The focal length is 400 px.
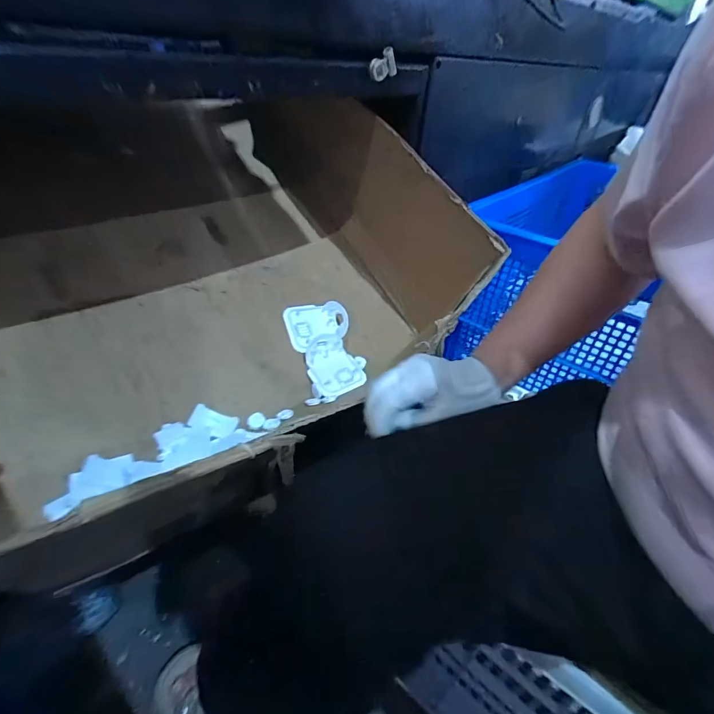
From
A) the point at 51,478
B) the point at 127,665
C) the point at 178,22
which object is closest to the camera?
the point at 51,478

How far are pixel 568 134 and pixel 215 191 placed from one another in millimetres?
1220

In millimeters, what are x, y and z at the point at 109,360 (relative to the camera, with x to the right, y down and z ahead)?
(-341, 5, 548)

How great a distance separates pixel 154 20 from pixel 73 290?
1.216 ft

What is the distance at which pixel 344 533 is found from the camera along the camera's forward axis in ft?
2.368

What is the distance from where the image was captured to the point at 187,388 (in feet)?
1.944

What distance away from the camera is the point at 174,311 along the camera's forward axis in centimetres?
62.4

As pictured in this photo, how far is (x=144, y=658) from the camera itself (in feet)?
1.867

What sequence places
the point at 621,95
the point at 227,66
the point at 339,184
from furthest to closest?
the point at 621,95 > the point at 339,184 > the point at 227,66

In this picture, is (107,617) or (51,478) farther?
(107,617)

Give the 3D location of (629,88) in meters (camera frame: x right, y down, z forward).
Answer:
(0.821, -0.812, 1.209)

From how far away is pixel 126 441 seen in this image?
20.53 inches

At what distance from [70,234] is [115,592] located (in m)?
0.542

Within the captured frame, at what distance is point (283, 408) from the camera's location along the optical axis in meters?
0.634

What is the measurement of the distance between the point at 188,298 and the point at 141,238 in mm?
126

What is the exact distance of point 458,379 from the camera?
37.4 centimetres

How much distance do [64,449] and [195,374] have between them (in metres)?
0.184

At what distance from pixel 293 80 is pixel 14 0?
13.24 inches

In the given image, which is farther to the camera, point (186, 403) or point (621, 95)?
point (621, 95)

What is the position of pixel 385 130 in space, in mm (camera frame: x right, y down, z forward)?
(41, -333, 587)

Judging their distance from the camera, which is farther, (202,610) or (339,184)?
(339,184)

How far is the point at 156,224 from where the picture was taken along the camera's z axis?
0.661 metres

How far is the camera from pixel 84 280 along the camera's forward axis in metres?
0.594
